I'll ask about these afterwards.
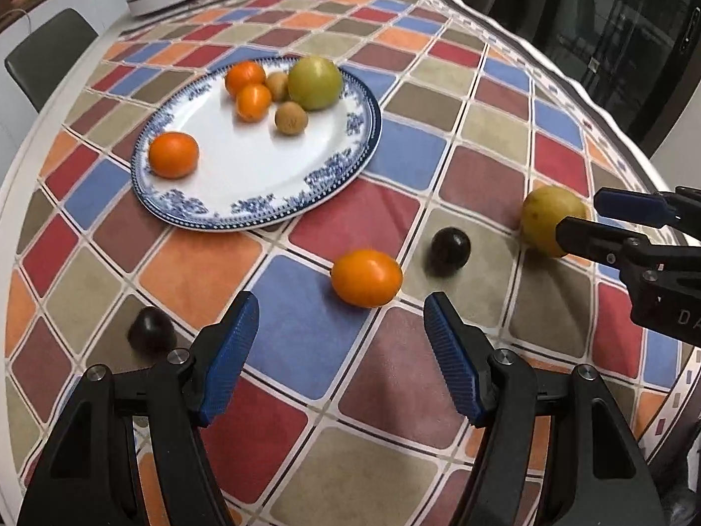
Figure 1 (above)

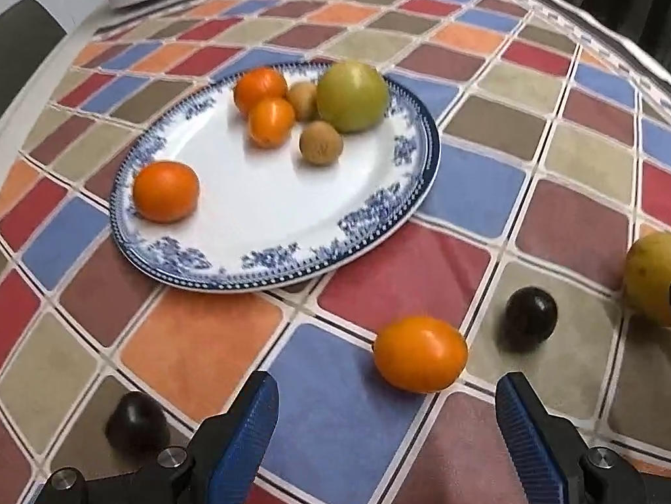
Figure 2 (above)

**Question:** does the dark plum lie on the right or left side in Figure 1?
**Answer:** left

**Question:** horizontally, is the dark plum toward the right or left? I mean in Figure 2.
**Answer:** left

